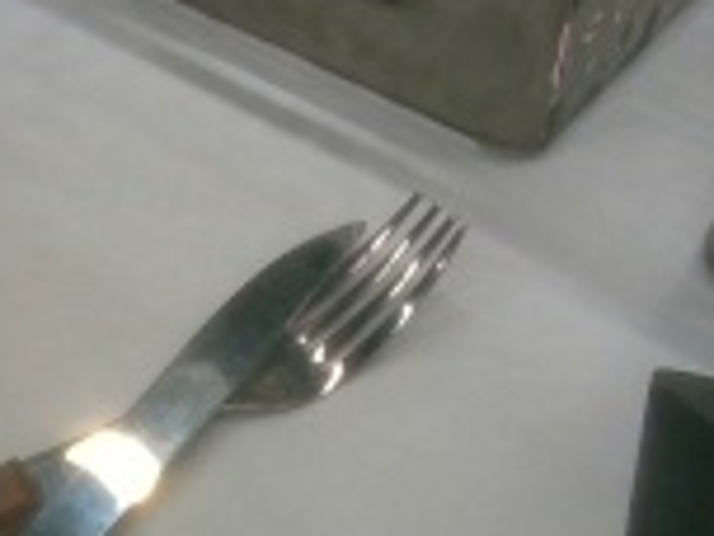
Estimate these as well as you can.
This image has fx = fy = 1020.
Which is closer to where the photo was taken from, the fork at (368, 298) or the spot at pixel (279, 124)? Looks like the fork at (368, 298).
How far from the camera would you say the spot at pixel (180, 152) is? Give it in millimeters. Around 268 mm.
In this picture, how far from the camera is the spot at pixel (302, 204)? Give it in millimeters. Roughly 255 mm.
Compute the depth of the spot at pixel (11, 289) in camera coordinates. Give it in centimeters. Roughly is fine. It's about 23 cm away.
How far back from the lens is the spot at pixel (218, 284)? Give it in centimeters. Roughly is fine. Around 24 cm.
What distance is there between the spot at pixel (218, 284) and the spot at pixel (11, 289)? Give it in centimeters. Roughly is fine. Just about 5 cm.
